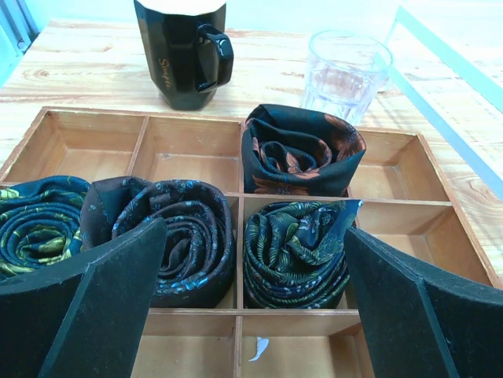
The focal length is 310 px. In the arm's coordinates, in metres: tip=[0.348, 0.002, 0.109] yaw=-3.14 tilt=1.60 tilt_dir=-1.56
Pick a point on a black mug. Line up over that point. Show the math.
Black mug: at (184, 52)
Where the gripper would land: (250, 265)
Gap right in the picture ~ -0.071 m
Gap up in the picture ~ 0.197 m
Picture right, in the arm's axes = (cos(yaw), sin(yaw)) = (cos(-3.14), sin(-3.14)) = (-1.000, -0.002)
Picture up, in the arm's axes = (-sin(yaw), cos(yaw)) = (0.002, -1.000)
Move = gap right * picture right + gap up * picture up = -0.071 * (-1.000, -0.002) + 0.197 * (0.002, -1.000) = (0.071, -0.197) m
Target = tip + move = (0.348, 0.002) + (0.071, -0.197) = (0.419, -0.195) m
Distance to move = sqrt(0.071**2 + (-0.197)**2) = 0.209 m
Lined up to begin with (within 0.02 m)? 0.209 >= 0.02, so no
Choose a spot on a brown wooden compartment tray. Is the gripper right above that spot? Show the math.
Brown wooden compartment tray: at (101, 150)
Where the gripper would land: (250, 265)
Gap right in the picture ~ -0.147 m
Gap up in the picture ~ 0.137 m
Picture right, in the arm's axes = (cos(yaw), sin(yaw)) = (cos(-3.14), sin(-3.14)) = (-1.000, -0.002)
Picture up, in the arm's axes = (-sin(yaw), cos(yaw)) = (0.002, -1.000)
Move = gap right * picture right + gap up * picture up = -0.147 * (-1.000, -0.002) + 0.137 * (0.002, -1.000) = (0.147, -0.137) m
Target = tip + move = (0.348, 0.002) + (0.147, -0.137) = (0.495, -0.135) m
Distance to move = sqrt(0.147**2 + (-0.137)**2) = 0.201 m
Lined up (within 0.02 m)? 0.201 >= 0.02, so no
